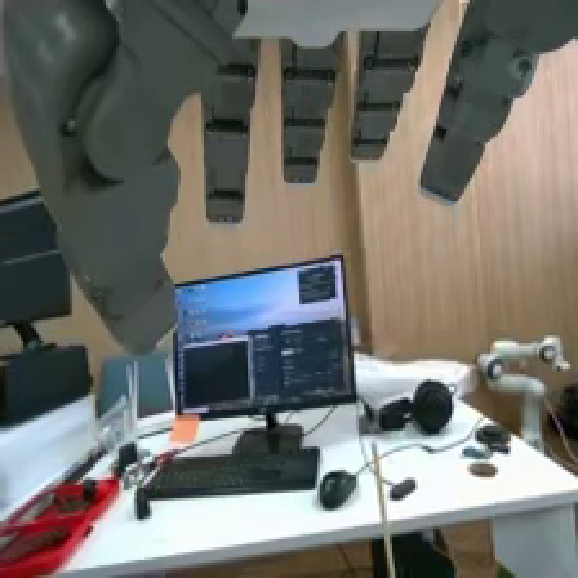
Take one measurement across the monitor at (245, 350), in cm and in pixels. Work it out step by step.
True size ≈ 52.5 cm
Opposite edges: (178, 356), (350, 341)
Size in pixels = √((350 - 178)² + (356 - 341)²) = 173 px
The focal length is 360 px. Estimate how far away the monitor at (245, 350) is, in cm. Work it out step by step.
Distance = focal length × true size / size in pixels = 360 × 52.5 / 173 = 109.2 cm
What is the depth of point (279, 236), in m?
2.67
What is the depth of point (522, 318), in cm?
259.7
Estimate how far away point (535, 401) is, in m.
2.29
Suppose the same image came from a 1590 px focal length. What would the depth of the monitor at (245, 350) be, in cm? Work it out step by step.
Distance = focal length × true size / size in pixels = 1590 × 52.5 / 173 = 482.5 cm
